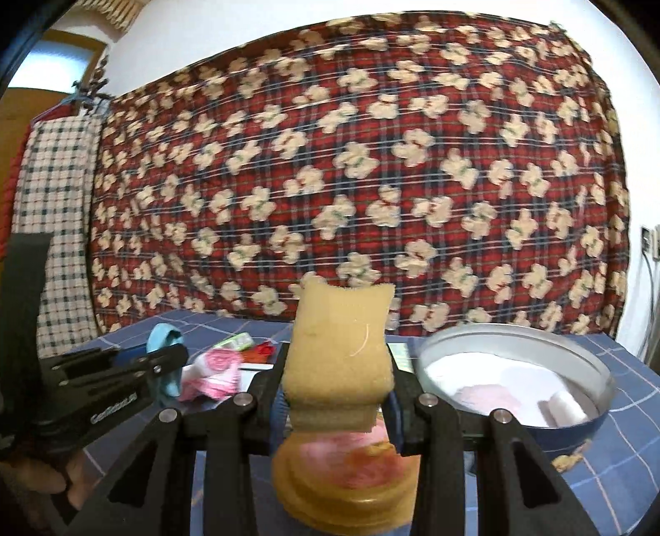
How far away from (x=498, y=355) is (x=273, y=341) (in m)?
0.401

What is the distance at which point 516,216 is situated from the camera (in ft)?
1.336

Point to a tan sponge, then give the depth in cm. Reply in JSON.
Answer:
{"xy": [341, 352], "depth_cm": 8.8}

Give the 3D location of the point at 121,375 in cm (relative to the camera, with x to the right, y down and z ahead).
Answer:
(-11.7, 5.7, 9.7)

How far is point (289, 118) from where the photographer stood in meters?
0.477

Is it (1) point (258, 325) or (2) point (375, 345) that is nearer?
(2) point (375, 345)

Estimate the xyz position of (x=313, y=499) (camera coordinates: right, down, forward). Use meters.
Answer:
(-0.010, 0.134, 0.102)

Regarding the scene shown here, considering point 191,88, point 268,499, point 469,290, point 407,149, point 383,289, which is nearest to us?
point 383,289

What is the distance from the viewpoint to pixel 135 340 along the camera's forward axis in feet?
1.281

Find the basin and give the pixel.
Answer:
[580, 360]

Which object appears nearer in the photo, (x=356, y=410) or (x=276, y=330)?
(x=356, y=410)

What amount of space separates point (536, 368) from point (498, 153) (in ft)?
1.319

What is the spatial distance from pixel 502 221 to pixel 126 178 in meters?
1.019

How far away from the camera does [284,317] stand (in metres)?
0.538

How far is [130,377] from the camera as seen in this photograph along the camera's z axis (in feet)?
0.322

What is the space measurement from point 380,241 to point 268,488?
1.365 ft

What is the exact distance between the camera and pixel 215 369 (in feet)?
0.749

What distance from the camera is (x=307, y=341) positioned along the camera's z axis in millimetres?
92

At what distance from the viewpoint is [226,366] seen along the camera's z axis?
239 mm
